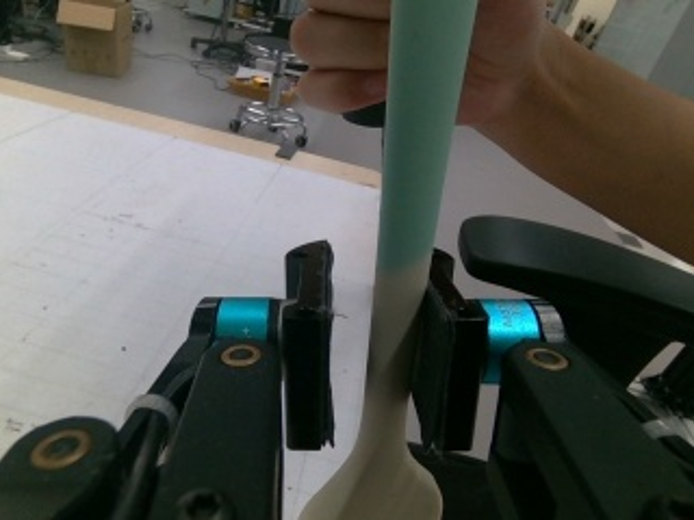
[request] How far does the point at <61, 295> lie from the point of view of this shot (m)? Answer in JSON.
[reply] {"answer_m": 0.28}
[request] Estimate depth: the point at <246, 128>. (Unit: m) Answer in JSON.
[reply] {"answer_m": 2.12}
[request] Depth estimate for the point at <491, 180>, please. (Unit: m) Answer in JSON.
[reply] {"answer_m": 2.41}
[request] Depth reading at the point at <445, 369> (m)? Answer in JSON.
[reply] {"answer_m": 0.08}
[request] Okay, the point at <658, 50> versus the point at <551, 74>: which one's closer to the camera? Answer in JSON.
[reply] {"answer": "point at <551, 74>"}
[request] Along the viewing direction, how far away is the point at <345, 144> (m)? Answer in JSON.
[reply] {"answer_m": 2.42}
